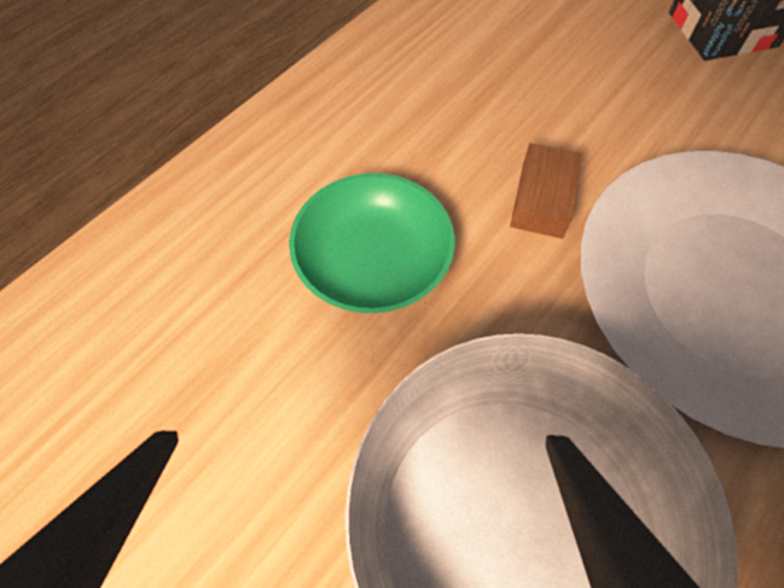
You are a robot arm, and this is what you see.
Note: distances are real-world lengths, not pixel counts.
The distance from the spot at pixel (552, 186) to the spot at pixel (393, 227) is 98 mm.
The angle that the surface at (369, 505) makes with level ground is 73 deg.
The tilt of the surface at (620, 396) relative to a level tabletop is 82 deg.
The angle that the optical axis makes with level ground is 63 deg.
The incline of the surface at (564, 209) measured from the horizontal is 0 deg.
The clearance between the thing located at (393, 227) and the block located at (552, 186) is 39 mm.
